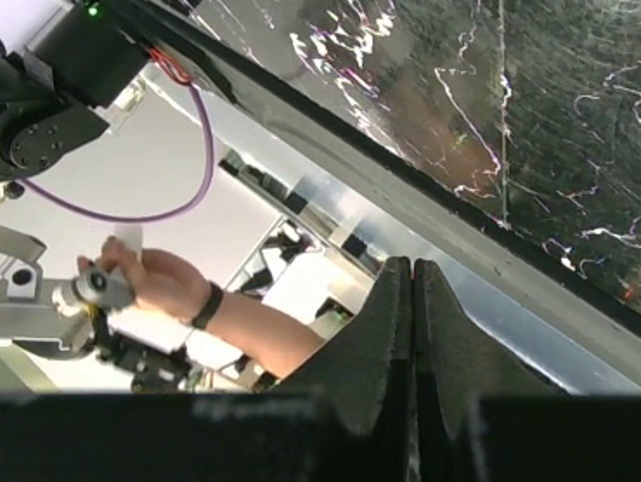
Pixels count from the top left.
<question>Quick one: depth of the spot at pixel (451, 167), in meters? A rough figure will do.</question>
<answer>0.29 m</answer>
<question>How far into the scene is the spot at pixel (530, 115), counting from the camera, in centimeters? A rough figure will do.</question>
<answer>18 cm</answer>
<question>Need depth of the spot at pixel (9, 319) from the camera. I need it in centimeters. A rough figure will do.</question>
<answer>94 cm</answer>
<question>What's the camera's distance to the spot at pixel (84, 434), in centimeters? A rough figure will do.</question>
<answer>4 cm</answer>
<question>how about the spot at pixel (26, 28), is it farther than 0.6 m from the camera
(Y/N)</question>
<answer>Y</answer>
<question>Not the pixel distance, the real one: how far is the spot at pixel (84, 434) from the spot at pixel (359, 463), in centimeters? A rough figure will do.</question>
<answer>2 cm</answer>
